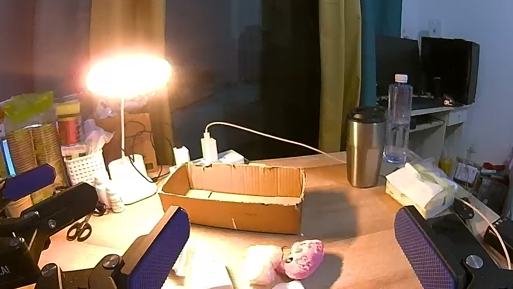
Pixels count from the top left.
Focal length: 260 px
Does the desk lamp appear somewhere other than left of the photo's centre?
No

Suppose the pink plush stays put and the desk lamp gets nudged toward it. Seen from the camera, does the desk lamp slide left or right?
Right

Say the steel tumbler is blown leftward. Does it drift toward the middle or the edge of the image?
The middle

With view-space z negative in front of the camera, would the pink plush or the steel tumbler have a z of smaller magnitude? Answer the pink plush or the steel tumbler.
The pink plush

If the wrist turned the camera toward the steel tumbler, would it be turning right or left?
Right

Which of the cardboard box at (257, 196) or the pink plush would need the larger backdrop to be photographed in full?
The cardboard box

